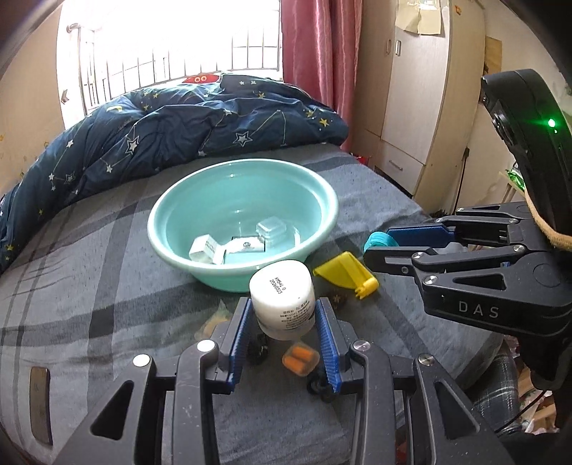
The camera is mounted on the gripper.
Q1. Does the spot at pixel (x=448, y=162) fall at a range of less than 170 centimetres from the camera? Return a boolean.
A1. true

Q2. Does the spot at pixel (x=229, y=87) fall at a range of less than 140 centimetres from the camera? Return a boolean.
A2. true

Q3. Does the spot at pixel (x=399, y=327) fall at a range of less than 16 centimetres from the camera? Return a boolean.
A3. false

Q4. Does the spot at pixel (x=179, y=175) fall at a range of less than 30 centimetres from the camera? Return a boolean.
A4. false

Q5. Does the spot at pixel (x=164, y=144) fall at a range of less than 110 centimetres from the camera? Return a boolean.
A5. true

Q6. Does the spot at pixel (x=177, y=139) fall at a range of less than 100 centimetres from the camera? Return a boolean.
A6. true

